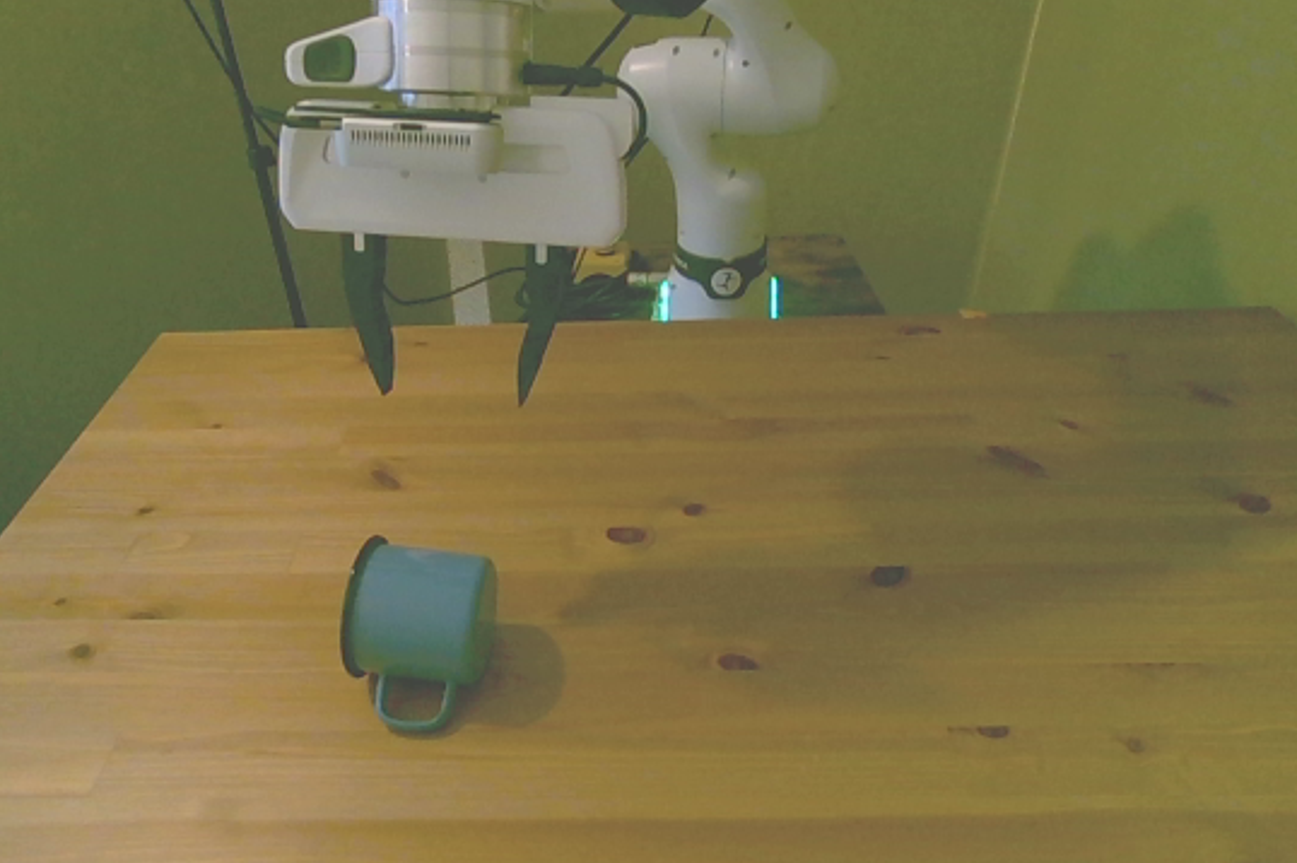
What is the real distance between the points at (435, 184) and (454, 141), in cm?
2.6
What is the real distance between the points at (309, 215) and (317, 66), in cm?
8.5
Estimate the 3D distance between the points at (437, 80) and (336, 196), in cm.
9.8
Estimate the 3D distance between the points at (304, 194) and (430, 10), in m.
0.13
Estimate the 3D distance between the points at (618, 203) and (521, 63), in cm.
9.0
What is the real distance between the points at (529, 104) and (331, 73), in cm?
10.7
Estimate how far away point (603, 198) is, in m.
0.51
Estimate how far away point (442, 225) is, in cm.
53.1
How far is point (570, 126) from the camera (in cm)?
50.2
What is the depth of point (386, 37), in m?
0.48
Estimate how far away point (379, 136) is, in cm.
52.5
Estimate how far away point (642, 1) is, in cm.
53.0
